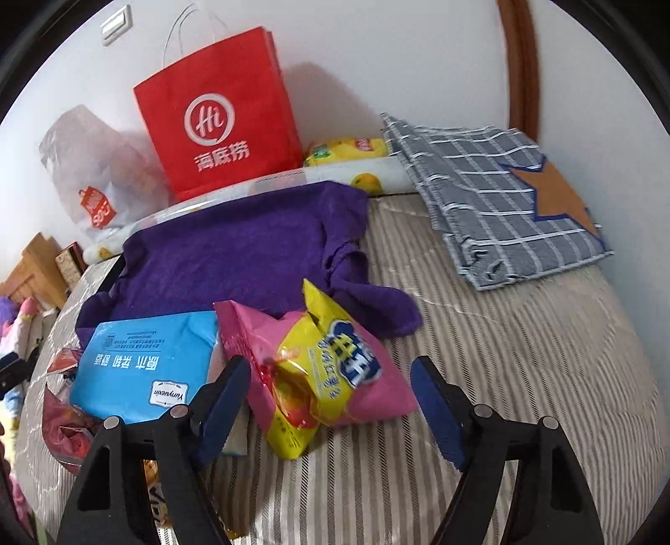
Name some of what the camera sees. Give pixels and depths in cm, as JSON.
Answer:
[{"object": "pink packet", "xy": [377, 398], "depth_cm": 13.0}, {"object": "yellow packet", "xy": [322, 369], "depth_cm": 11.5}, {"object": "folded checked cloth", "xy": [503, 192], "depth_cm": 24.9}, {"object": "blue tissue pack", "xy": [142, 369], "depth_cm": 12.3}, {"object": "purple towel", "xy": [234, 251], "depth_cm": 28.8}]

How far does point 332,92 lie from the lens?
36.6 centimetres

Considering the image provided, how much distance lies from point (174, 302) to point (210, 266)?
0.06 m

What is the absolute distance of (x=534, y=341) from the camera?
0.515ft

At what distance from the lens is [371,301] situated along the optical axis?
17.9 centimetres

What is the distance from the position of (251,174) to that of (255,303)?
235mm

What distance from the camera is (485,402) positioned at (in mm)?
138

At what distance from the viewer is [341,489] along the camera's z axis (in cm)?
11.8

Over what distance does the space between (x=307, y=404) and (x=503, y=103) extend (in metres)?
0.63

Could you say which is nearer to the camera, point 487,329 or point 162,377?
point 162,377

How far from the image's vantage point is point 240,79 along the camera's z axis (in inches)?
9.51

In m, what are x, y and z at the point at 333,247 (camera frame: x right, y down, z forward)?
(0.002, -0.035, 0.204)

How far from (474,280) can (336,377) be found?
0.15 metres

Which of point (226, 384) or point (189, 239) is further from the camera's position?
point (189, 239)

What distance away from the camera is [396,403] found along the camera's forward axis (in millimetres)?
137

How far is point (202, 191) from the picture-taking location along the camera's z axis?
0.37 metres

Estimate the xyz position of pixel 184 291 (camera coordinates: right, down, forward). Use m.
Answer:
(-0.162, 0.000, 0.254)

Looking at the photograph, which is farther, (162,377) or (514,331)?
(514,331)
